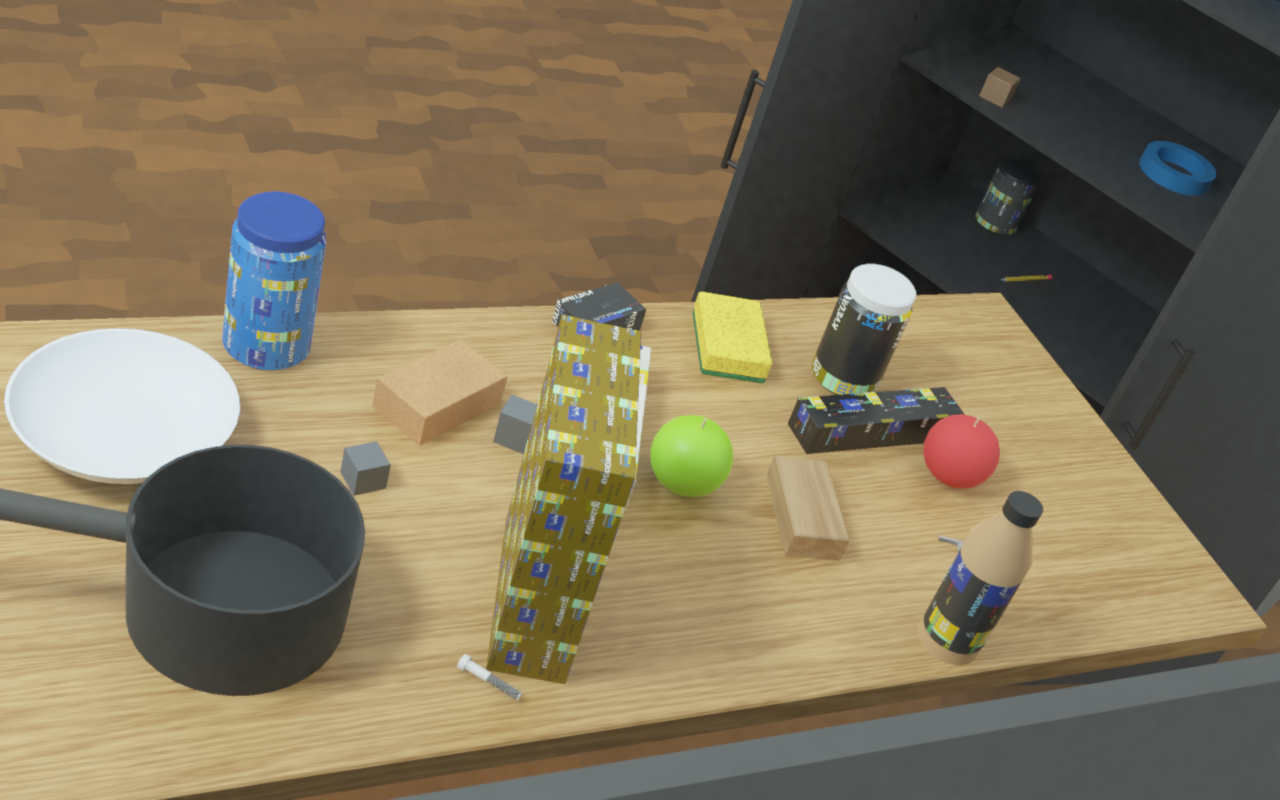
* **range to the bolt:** 1.2m.
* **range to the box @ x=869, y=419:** 1.5m.
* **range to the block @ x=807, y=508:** 1.4m.
